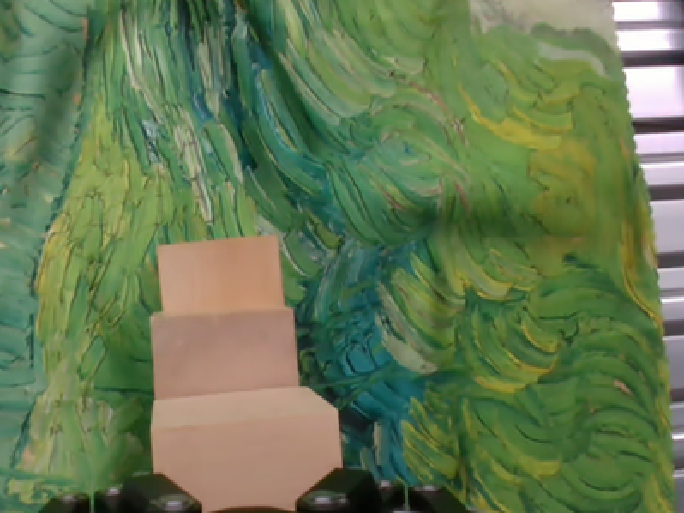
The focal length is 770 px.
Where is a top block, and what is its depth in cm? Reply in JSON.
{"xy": [220, 275], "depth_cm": 35.9}
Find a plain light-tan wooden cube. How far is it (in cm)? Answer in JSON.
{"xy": [225, 352], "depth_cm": 30.0}
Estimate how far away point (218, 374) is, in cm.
29.9
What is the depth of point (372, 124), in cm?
43.2
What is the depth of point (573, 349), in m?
0.441
